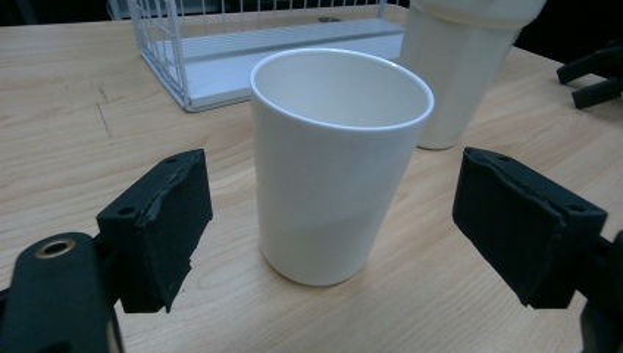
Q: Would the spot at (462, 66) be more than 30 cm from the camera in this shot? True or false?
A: false
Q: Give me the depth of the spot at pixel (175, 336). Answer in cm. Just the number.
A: 14.7
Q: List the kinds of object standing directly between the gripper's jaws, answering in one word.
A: Cup
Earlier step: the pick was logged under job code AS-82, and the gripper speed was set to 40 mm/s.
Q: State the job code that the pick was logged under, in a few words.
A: Job code AS-82
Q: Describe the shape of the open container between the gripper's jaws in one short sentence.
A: It is round and tapers from a wide rim to a narrower base.
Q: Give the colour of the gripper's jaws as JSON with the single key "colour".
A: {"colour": "black"}
